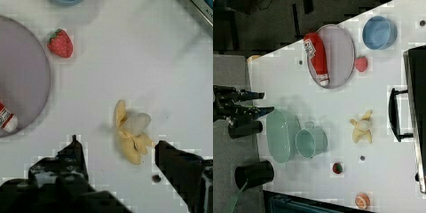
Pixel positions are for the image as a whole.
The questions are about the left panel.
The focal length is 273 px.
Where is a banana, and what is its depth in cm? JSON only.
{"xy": [131, 135], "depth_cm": 53.8}
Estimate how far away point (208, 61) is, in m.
0.552
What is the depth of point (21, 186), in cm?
10.4
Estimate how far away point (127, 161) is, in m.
0.551
